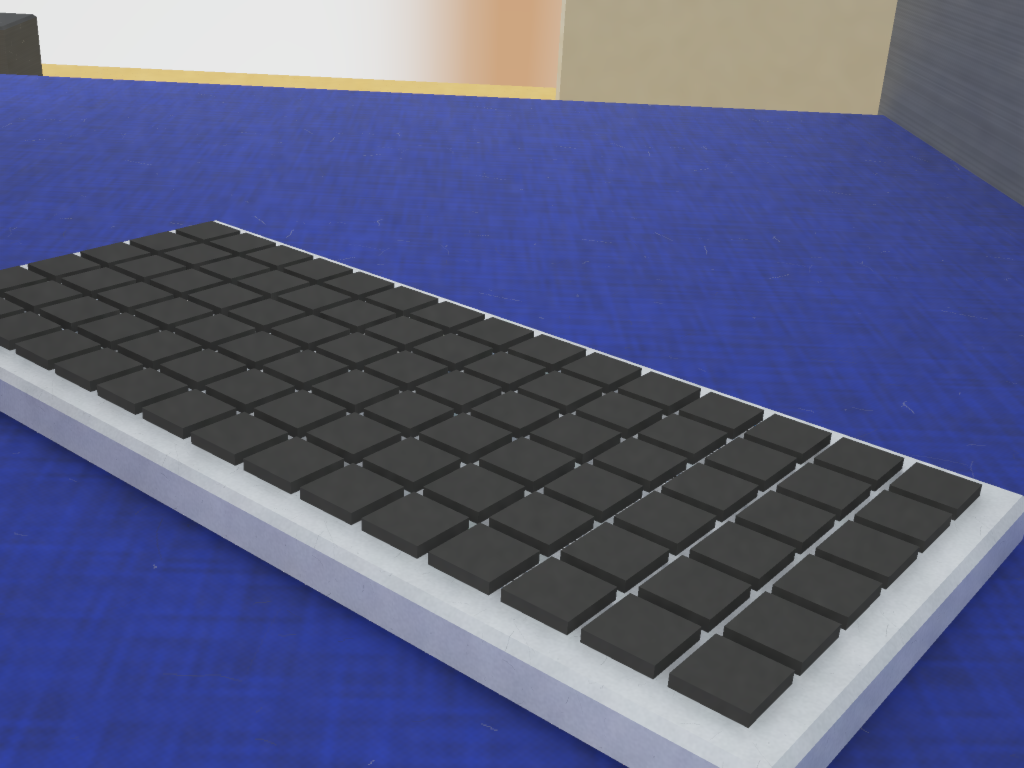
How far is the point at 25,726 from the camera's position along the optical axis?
8.46 inches

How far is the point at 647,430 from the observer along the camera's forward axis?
0.299 meters

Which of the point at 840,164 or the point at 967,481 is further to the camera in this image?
the point at 840,164

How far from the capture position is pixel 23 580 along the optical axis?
0.256m

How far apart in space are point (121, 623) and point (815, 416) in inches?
8.00

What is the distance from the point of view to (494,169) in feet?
1.972

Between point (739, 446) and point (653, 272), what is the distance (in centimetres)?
18.2

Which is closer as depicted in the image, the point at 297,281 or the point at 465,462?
the point at 465,462

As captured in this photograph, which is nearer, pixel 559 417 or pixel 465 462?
pixel 465 462

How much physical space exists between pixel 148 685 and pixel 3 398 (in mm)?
126

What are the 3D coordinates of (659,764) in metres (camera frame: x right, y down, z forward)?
(0.025, 0.065, 0.206)

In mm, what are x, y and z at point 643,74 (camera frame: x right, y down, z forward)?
(285, -671, 2628)

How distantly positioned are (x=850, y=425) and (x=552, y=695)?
165mm

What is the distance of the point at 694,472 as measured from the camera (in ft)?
0.920

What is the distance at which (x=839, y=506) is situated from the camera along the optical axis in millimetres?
269

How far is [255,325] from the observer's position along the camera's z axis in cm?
35.2

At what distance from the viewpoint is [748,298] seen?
44.5 centimetres

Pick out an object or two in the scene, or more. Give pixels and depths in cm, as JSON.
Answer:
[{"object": "keyboard", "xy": [509, 493], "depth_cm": 26.7}]
